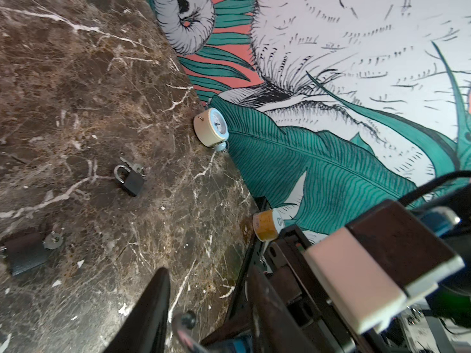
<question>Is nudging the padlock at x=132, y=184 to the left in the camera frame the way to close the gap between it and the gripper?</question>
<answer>no</answer>
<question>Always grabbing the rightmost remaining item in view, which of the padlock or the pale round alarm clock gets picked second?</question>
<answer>the padlock</answer>
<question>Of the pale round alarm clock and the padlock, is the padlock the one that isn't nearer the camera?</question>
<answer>no</answer>
